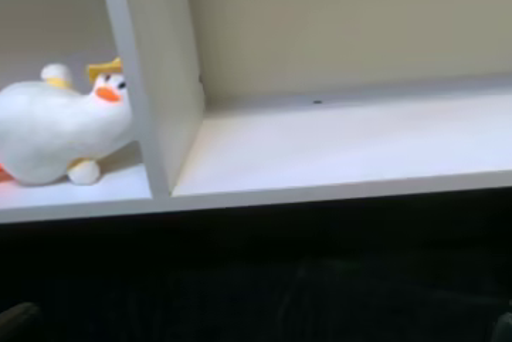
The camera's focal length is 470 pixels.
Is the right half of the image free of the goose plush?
Yes

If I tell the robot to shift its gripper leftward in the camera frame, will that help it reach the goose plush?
Yes

